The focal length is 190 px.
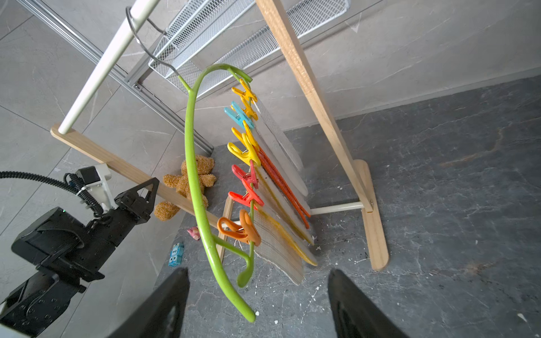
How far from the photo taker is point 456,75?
39.8 centimetres

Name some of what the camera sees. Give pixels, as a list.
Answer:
- hanger [190,140]

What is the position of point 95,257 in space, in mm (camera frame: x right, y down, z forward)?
(-289, 144, 331)

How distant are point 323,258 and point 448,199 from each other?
0.809ft

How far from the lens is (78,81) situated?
626mm

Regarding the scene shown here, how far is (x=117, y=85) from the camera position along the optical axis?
70.4 cm

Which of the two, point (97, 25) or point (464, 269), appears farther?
point (97, 25)

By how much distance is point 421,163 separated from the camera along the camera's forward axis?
38.3cm

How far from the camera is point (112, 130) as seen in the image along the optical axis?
0.69 m

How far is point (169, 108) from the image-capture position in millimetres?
824

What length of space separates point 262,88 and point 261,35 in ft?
0.50

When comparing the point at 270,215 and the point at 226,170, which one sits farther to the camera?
the point at 226,170

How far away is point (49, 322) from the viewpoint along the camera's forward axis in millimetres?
293

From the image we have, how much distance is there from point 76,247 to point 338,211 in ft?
1.65

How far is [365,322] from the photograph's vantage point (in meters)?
0.06

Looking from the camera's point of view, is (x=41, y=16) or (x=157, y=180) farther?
(x=41, y=16)

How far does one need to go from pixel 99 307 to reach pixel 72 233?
0.49 meters

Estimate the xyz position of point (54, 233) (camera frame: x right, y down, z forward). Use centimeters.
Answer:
(-32.0, 9.2, 29.3)
